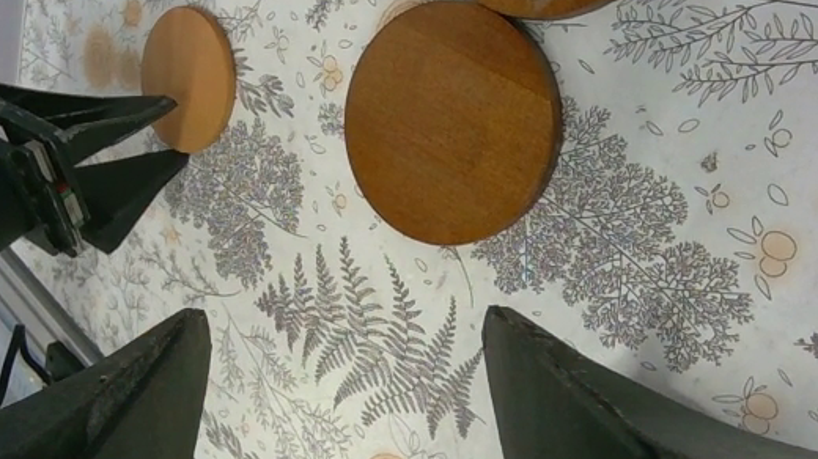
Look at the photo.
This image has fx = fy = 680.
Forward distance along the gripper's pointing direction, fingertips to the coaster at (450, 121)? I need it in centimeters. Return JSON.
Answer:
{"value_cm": 15.2}
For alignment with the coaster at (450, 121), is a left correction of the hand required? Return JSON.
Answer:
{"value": false}
